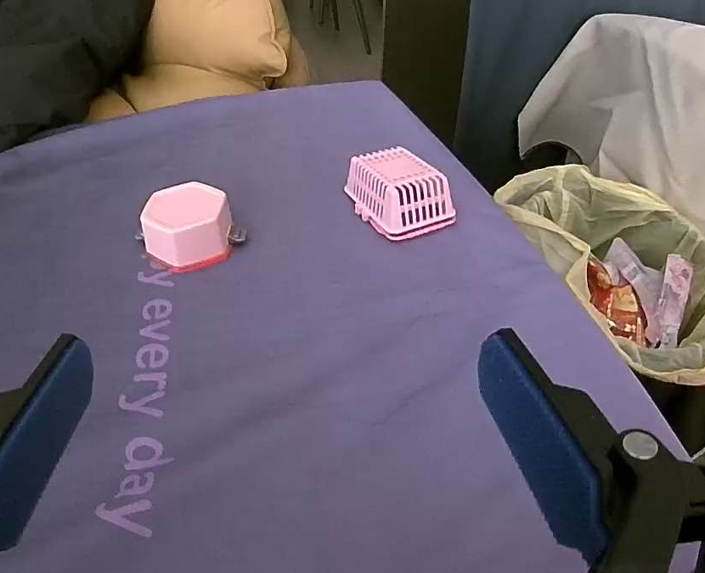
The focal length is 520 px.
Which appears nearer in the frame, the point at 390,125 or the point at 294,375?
the point at 294,375

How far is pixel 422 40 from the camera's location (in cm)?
73.5

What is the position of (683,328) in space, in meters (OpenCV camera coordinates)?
(0.300, 0.049, 0.404)

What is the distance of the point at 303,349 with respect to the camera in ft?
0.979

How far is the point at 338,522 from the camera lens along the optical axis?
0.220 metres

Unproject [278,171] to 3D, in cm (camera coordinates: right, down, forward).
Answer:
(-6.5, -10.1, 44.5)

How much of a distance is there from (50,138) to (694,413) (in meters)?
0.664

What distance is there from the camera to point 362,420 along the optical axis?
263mm

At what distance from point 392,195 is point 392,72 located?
66.8cm

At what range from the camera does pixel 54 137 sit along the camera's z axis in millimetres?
486

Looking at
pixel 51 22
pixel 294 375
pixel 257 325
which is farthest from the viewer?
pixel 51 22

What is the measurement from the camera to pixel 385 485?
0.235 metres

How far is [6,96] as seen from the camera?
456mm

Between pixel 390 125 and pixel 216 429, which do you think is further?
pixel 390 125

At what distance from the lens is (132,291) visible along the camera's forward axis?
0.330 m

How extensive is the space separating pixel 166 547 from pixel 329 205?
0.281 meters

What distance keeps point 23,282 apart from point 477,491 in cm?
33.0
